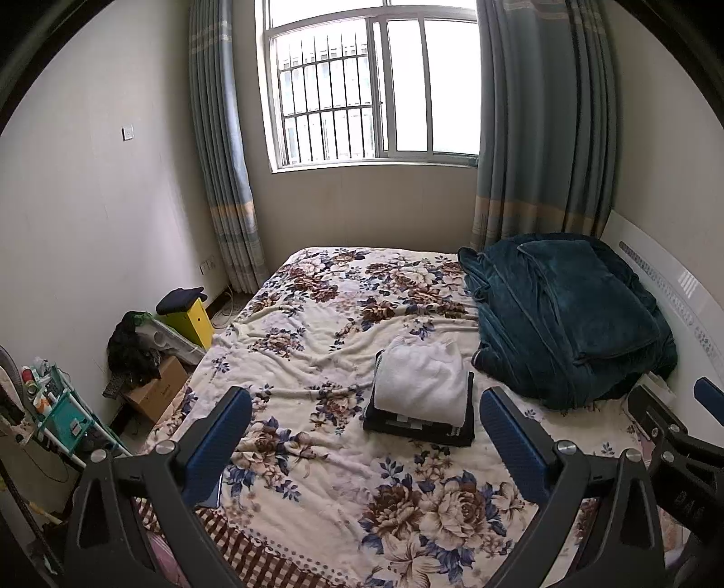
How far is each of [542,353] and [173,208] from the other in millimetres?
2011

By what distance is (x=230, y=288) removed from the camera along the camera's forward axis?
2.005 m

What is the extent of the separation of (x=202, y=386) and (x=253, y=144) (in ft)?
4.950

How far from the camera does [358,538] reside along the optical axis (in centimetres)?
41.0

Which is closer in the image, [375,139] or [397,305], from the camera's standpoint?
[397,305]

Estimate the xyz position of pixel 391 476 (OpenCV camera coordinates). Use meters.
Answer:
(0.062, 0.378, 0.534)

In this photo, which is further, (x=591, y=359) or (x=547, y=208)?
(x=547, y=208)

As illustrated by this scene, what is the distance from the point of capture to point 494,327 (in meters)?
0.869

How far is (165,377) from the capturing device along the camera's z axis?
3.805 ft

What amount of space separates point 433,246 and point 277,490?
59.49 inches

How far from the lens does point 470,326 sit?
37.12 inches

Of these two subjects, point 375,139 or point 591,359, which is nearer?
point 591,359

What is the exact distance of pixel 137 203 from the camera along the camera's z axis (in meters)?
1.088

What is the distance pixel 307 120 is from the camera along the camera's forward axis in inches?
59.47

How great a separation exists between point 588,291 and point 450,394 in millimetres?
591

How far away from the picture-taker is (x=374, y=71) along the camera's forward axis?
1.211 meters

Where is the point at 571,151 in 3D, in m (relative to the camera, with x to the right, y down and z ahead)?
(1.071, -0.799, 0.956)

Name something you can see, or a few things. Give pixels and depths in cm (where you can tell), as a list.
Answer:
- folded white garment (421, 380): 67.3 cm
- yellow stool (192, 317): 136.1 cm
- floral bedspread (317, 344): 91.4 cm
- folded dark garment (416, 428): 62.1 cm
- small shelf (59, 407)
